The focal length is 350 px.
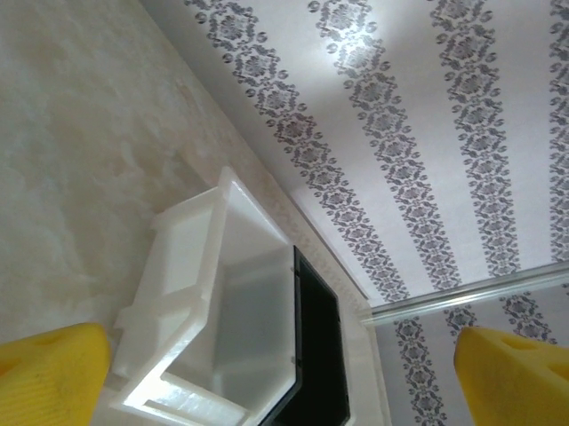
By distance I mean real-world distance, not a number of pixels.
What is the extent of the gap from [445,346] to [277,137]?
68.3cm

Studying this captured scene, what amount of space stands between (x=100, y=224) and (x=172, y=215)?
5.9cm

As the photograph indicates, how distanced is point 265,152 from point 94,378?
534 millimetres

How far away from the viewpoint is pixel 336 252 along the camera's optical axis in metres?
0.80

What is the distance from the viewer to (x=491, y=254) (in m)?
0.81

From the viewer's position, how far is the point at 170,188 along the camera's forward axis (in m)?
0.34

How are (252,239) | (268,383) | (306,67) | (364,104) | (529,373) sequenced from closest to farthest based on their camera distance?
(529,373), (268,383), (252,239), (306,67), (364,104)

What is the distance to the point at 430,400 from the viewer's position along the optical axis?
80.8cm

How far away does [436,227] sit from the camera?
0.75 meters

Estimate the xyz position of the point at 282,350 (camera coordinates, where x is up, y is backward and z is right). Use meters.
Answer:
(-0.111, -0.288, 0.003)

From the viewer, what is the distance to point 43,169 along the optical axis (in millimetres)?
230

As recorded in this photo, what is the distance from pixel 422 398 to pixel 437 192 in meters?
0.50

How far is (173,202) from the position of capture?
344mm

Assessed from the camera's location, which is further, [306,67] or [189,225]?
[306,67]

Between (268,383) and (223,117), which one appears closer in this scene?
(268,383)

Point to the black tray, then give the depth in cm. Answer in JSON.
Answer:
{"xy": [320, 354], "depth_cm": 39.8}

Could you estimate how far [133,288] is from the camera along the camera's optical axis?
0.869 feet

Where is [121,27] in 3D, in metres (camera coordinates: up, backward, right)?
(0.196, -0.360, -0.164)
